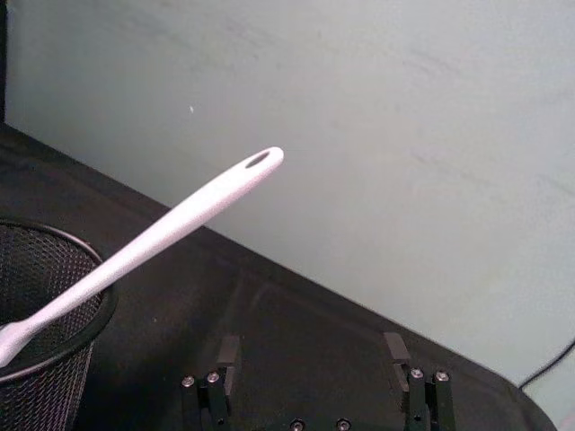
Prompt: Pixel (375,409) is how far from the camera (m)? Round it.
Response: roughly 0.39 metres

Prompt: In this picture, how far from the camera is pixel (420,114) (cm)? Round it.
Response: roughly 61 centimetres

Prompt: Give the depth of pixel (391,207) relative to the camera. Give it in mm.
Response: roughly 678 millimetres

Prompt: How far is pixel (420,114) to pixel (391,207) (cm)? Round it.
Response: roughly 18 centimetres

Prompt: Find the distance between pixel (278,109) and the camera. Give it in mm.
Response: roughly 659 millimetres

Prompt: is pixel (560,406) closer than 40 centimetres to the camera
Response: no

